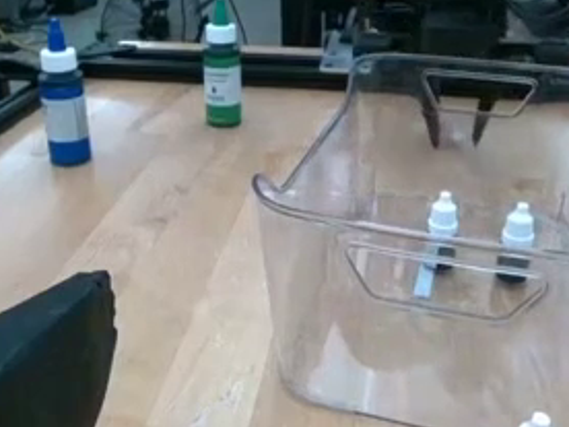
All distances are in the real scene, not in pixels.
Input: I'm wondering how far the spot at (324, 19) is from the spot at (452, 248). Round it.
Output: 87 cm
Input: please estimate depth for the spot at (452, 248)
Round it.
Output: 25 cm
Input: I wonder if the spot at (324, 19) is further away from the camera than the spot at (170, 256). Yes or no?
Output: yes
